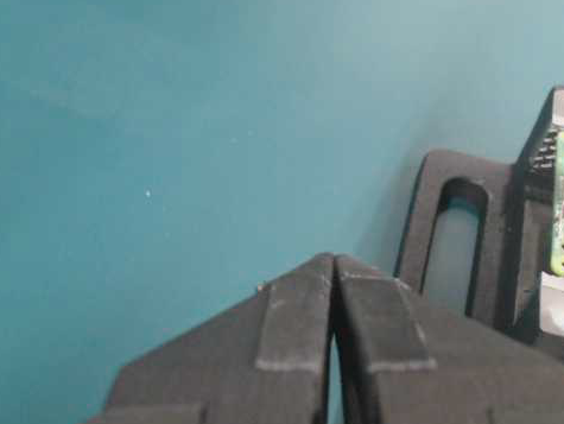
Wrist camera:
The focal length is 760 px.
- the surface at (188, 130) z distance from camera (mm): 267
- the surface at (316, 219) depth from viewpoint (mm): 250
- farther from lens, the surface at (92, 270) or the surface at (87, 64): surface at (87, 64)
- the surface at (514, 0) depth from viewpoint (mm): 331
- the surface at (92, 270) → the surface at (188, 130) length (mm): 64
